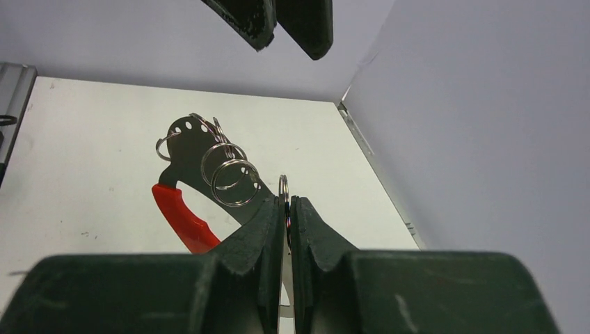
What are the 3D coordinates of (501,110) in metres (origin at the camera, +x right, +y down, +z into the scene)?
(0.361, -0.097, 0.518)

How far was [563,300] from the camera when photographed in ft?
1.466

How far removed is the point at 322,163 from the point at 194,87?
36.7 cm

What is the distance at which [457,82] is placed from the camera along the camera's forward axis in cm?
59.1

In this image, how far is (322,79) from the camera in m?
0.848

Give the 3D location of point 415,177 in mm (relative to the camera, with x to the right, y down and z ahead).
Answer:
(282, 26, 696)

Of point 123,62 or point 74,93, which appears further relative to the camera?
point 123,62

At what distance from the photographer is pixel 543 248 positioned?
0.468 meters

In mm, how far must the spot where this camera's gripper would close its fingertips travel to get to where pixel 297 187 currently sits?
478

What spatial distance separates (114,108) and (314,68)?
48.8 centimetres

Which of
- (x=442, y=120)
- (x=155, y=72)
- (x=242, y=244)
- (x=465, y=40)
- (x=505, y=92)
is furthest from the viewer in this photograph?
(x=155, y=72)

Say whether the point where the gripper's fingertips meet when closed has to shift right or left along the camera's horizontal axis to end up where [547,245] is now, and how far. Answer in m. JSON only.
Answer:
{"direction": "right", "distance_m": 0.398}

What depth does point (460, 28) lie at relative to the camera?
57.8 centimetres

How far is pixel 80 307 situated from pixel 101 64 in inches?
29.51

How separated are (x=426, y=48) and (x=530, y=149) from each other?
30.3cm

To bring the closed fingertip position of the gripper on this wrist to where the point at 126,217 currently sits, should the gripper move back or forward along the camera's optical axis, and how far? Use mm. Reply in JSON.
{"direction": "forward", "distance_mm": 313}

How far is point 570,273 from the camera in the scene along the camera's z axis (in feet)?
1.439

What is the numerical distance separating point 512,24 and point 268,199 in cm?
57.8

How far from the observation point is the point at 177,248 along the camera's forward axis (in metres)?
0.457

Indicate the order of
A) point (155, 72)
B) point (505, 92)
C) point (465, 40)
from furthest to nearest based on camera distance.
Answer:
point (155, 72)
point (465, 40)
point (505, 92)

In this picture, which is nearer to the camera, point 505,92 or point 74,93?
point 505,92

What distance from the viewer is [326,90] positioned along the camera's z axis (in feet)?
2.891

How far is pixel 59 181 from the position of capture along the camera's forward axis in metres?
0.463

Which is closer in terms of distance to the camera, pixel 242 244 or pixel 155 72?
pixel 242 244

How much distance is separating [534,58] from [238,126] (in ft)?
1.824

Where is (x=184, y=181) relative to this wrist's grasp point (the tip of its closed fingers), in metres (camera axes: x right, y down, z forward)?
(-0.052, -0.011, 0.004)

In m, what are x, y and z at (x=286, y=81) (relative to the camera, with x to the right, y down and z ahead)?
(-0.017, -0.229, 0.816)
